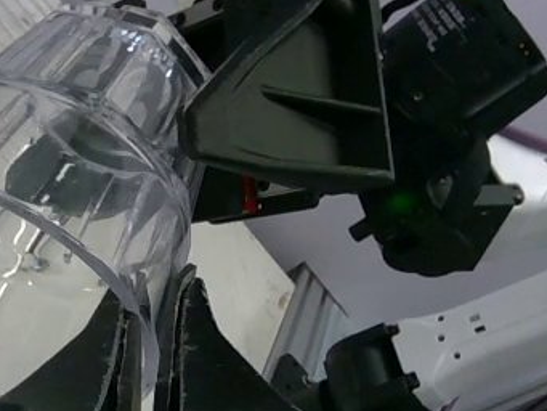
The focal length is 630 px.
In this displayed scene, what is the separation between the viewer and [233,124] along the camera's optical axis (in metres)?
0.181

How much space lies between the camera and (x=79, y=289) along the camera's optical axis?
17.5cm

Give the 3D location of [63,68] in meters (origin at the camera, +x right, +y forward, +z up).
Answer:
(-0.049, 0.143, 0.032)

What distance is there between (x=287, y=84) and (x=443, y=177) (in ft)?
0.507

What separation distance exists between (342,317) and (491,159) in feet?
1.779

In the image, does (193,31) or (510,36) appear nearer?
(193,31)

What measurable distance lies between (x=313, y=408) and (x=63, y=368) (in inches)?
20.02

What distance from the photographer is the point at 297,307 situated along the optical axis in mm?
789

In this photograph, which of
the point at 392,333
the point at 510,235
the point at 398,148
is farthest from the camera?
the point at 392,333

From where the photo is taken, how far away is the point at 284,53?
207 millimetres

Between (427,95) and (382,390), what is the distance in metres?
0.299

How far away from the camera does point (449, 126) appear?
0.304m

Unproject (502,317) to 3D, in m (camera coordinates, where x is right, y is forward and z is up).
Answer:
(0.174, 0.505, -0.086)

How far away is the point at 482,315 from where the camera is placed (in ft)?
1.687

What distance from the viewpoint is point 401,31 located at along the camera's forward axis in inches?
11.55

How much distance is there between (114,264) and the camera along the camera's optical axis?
4.65 inches

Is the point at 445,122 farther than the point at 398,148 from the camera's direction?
No

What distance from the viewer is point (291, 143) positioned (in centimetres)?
19.8

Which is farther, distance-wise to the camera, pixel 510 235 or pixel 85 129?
pixel 510 235

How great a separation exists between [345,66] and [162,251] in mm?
114

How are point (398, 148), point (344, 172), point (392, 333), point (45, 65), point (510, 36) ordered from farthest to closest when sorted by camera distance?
point (392, 333)
point (398, 148)
point (510, 36)
point (344, 172)
point (45, 65)

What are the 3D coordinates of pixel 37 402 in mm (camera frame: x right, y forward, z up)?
(-29, 74, -24)

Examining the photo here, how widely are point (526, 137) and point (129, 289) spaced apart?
0.326 meters
